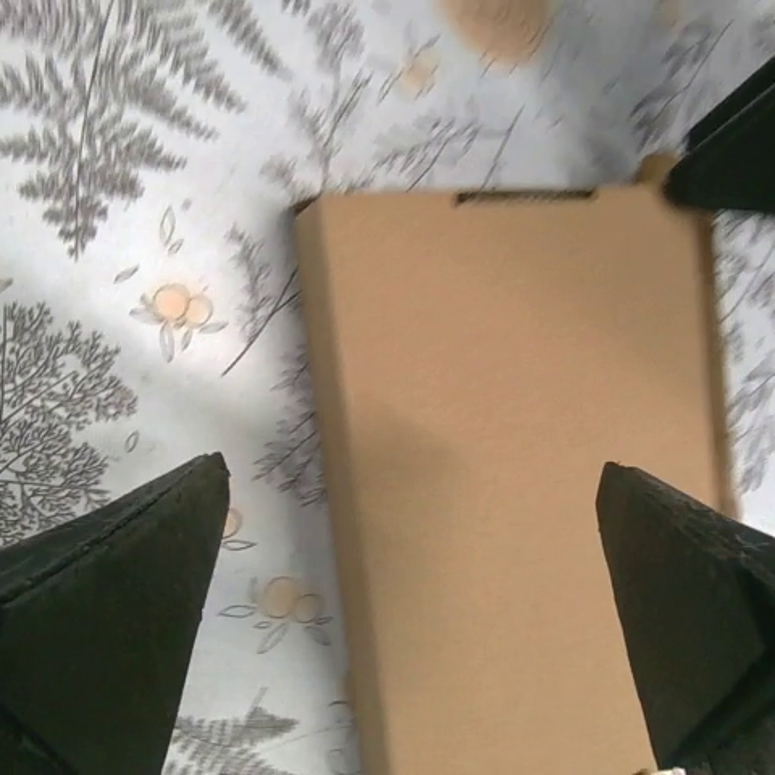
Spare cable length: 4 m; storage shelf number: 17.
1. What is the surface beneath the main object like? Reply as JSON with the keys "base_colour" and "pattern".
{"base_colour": "white or pale grey", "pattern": "grey ferns and sprigs with peach-coloured berries"}
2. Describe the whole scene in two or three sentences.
A plain brown cardboard box lies on a pale surface printed with grey ferns, sprigs and small peach-coloured berries. Dark gripper fingers reach in from the lower left and lower right, and another dark part shows at the upper right.
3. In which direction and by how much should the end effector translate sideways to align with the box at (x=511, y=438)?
right: 29 mm
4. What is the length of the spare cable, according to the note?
4 m
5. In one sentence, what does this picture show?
It shows a close view of a brown cardboard box on a botanical-patterned surface, with dark gripper fingers around the edges of the frame.
